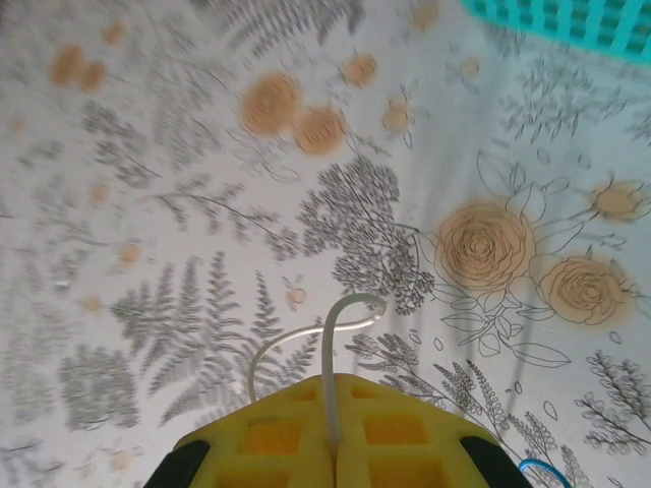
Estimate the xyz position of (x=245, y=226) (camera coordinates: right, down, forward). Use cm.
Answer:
(-4.7, -1.0, 22.4)

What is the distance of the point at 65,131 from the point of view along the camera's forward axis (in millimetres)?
309

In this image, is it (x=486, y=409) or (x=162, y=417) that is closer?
(x=486, y=409)

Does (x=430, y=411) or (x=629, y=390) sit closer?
(x=430, y=411)

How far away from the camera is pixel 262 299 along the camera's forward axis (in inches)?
8.29

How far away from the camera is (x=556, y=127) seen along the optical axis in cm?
17.2

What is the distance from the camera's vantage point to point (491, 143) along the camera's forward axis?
0.181 m

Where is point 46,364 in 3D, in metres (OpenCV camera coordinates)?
(-0.190, 0.081, 0.264)

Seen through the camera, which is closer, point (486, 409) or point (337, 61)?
point (486, 409)

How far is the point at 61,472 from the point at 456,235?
0.885ft

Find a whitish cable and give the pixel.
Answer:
(328, 329)

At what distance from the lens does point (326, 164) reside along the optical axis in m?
0.212

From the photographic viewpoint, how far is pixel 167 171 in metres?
0.257

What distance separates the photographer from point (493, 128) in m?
0.182

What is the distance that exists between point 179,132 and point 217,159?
0.134 feet

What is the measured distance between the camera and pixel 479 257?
0.568 feet

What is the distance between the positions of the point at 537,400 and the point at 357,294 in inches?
3.32

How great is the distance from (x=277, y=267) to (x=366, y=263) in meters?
0.049
